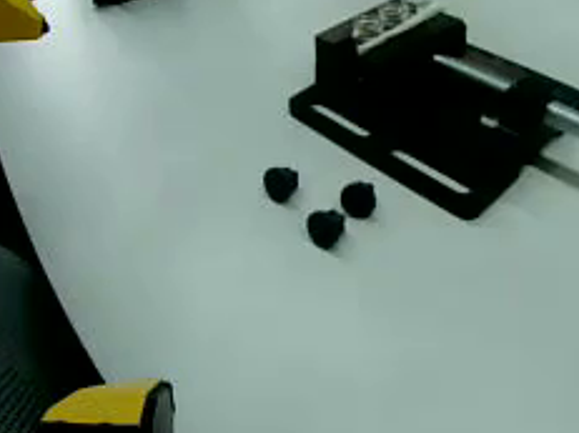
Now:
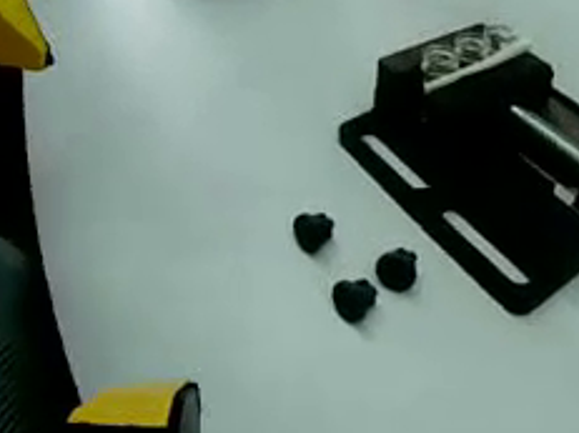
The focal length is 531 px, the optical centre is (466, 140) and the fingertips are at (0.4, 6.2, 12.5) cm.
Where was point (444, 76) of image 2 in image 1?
[373, 39]
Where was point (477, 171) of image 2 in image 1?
[413, 113]
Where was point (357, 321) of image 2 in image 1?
[330, 247]
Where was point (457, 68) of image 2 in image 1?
[382, 32]
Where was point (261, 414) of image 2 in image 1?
[257, 337]
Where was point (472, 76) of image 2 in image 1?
[396, 36]
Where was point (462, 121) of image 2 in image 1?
[393, 73]
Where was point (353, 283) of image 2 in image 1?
[324, 213]
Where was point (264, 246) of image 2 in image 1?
[238, 202]
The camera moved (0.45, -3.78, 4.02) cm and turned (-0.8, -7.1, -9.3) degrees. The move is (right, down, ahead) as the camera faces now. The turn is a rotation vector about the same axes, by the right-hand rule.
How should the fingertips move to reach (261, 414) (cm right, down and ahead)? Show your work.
Match in image 1: (257, 337)
Lens distortion: too large to triangulate
Depth ≈ 17.6 cm
Right of the camera ≈ -8.0 cm
Down from the camera ≈ 10.7 cm
From the fingertips = (right, down, depth) − fingertips = (-8.0, 10.7, 17.6) − (0.4, 6.2, 12.5) = (-8.4, 4.5, 5.1) cm
Between the fingers? no
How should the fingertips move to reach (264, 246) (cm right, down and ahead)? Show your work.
Match in image 1: (238, 202)
Lens distortion: large, but it has little effect on this depth
Without the rotation = (238, 202) rotated by (0.8, 7.1, 9.3) degrees = (306, 161)
Shift in y = 161 − 246 = -85 px
Pixels from centre = 161 − 140 = 21 px
Depth = (focal length × move down − pixels from centre × move ahead) / shift = (531 × (-3.78) − 21 × 4.02) / (-85) = (-2007.18 − 84.42) / (-85) = -2091.6 / (-85) = 24.6 cm
Right of the camera ≈ -10.0 cm
Down from the camera ≈ 5.3 cm
From the fingertips = (right, down, depth) − fingertips = (-10.0, 5.3, 24.6) − (0.4, 6.2, 12.5) = (-10.4, -0.9, 12.1) cm
Between the fingers? no
